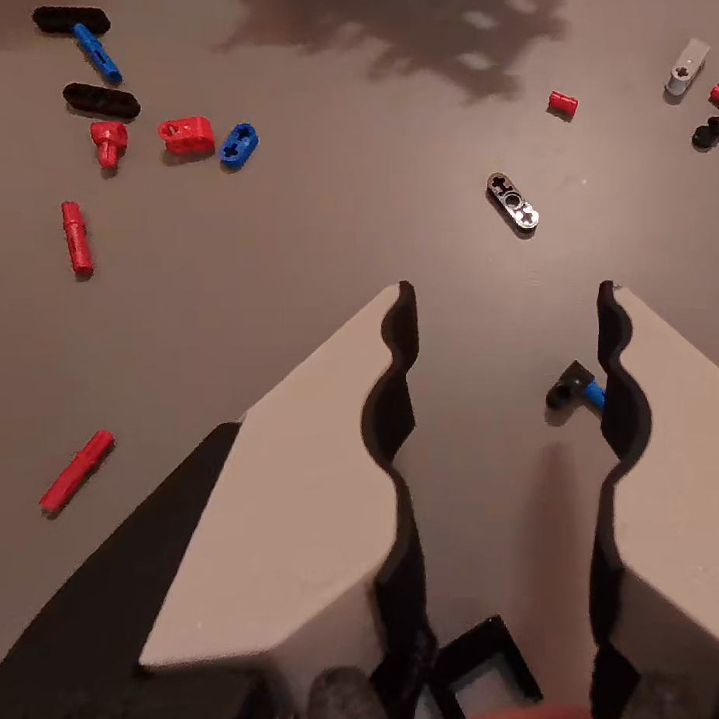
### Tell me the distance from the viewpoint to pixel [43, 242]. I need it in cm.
I'd estimate 22.4 cm.

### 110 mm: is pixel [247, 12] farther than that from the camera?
yes

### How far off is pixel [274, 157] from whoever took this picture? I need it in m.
Around 0.222 m.

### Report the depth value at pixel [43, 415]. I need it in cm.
I'd say 20.6 cm.

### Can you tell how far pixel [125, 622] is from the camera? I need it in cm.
Depth: 7.3 cm.

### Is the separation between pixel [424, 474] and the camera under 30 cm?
yes

